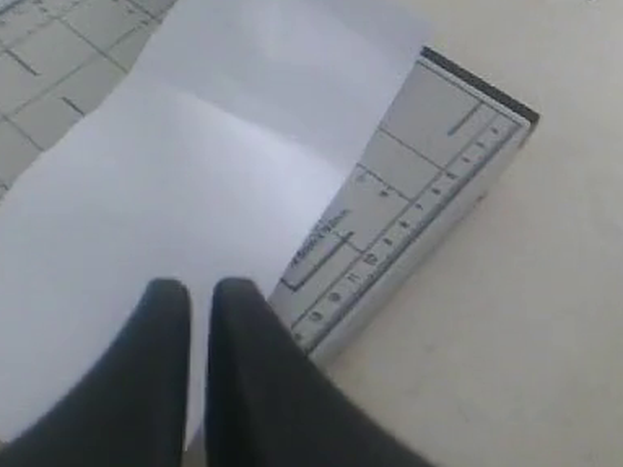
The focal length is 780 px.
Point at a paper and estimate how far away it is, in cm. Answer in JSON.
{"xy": [200, 174], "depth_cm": 29.8}
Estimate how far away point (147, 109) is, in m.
0.318
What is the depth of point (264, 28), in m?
0.340
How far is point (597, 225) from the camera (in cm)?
33.0
